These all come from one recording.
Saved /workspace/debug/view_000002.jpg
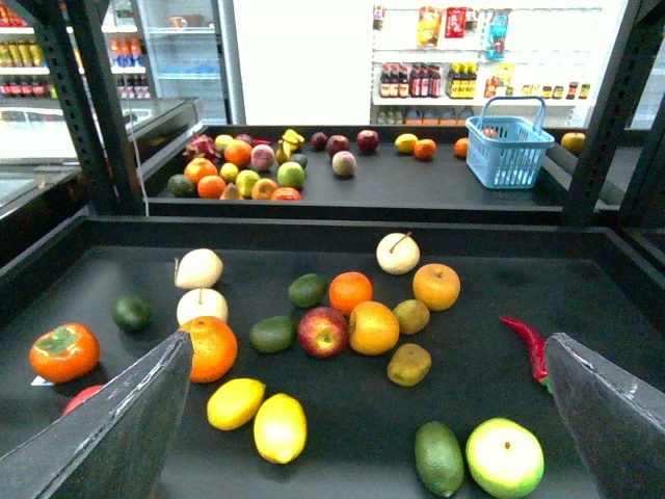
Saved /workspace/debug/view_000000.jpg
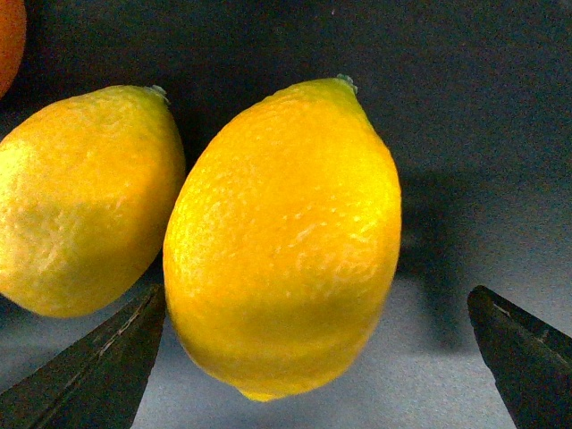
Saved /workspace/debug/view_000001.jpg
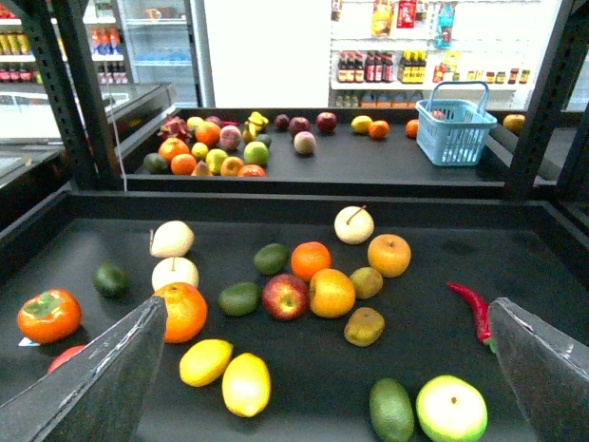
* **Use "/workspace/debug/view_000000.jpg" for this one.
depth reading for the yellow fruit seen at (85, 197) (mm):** 92
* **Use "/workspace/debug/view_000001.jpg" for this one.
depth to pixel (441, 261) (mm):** 818
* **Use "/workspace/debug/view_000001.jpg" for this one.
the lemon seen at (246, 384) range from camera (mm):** 507
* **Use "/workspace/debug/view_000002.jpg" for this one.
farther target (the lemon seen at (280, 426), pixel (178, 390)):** lemon seen at (280, 426)
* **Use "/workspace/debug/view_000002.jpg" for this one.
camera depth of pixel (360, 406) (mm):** 589
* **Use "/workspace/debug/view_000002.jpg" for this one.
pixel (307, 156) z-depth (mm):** 1623
